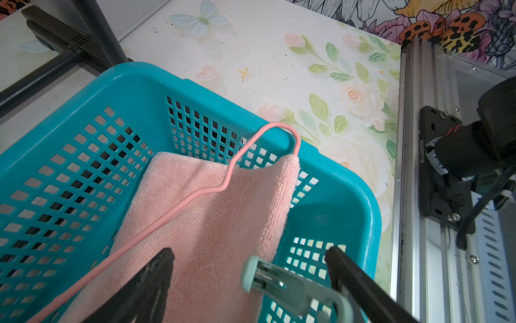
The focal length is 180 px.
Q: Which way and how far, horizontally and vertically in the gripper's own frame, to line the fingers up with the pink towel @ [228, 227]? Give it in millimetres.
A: 23 millimetres left / 46 millimetres down
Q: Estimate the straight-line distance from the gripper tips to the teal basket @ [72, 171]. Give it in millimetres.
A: 179 millimetres
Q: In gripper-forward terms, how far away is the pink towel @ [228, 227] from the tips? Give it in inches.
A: 2.5 inches
